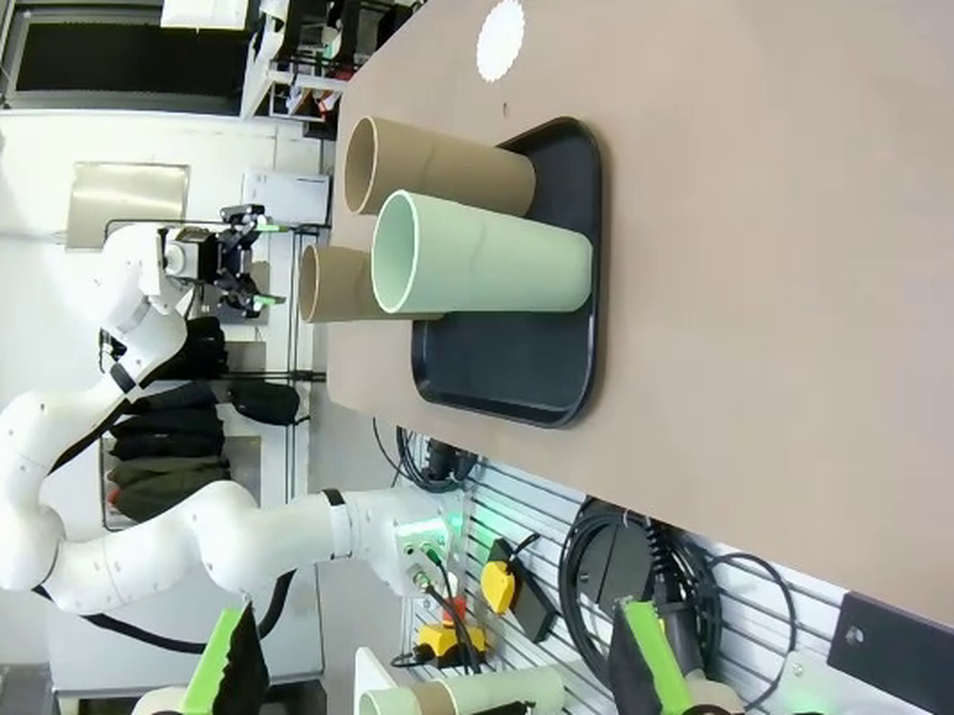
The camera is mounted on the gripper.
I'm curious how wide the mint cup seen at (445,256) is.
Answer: Roughly 7.3 centimeters
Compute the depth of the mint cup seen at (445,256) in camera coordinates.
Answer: Roughly 41.9 centimeters
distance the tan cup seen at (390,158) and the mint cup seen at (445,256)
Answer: Roughly 12.5 centimeters
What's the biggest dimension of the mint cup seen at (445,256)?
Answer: Roughly 17.1 centimeters
